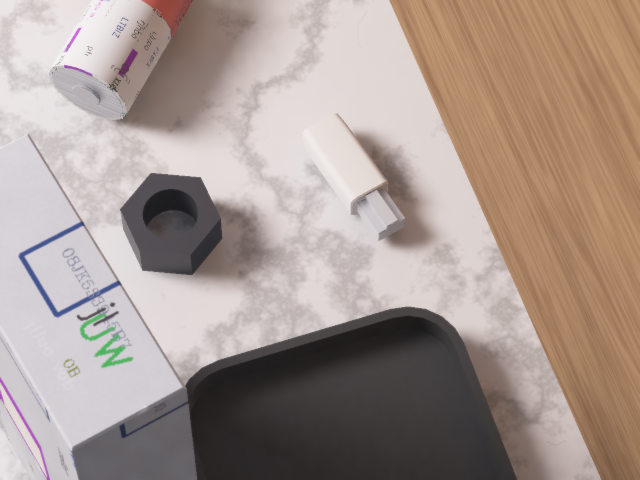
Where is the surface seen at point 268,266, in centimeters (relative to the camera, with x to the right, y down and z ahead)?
(-1.9, 1.0, 85.3)

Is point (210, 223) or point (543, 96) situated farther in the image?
point (210, 223)

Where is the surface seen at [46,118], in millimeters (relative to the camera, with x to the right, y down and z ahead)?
(-104, -46, 880)

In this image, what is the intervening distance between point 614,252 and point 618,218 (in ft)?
0.061

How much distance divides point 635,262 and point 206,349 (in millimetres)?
200

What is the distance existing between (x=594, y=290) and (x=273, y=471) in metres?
0.140

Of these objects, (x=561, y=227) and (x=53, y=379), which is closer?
(x=53, y=379)

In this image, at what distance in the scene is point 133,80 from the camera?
0.861 meters

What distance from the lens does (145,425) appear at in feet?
2.168

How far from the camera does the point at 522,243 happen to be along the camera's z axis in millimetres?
820

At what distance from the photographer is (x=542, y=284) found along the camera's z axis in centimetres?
81.1

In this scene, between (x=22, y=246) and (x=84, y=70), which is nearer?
(x=22, y=246)

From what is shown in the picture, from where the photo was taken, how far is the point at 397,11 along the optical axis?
0.896 metres

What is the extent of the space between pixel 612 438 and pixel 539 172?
95 mm

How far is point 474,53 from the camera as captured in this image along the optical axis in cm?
80.2

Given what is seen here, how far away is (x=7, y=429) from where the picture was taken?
2.633 feet

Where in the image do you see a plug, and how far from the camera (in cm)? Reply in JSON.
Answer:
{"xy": [352, 175], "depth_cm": 85.4}

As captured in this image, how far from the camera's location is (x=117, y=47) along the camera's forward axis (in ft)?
2.812
